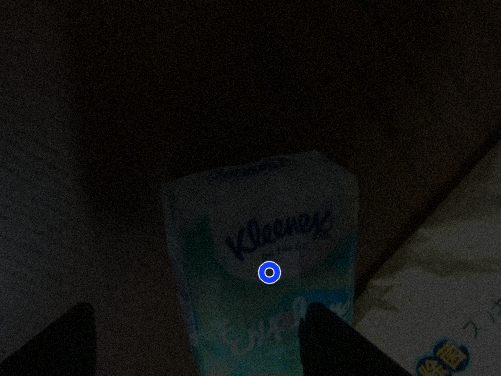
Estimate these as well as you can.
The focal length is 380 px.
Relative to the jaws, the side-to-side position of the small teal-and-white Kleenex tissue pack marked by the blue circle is 2 cm right.
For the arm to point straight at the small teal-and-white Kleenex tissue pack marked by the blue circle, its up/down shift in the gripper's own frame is 1 cm up.
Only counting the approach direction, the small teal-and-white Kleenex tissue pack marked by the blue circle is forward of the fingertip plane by 1 cm.
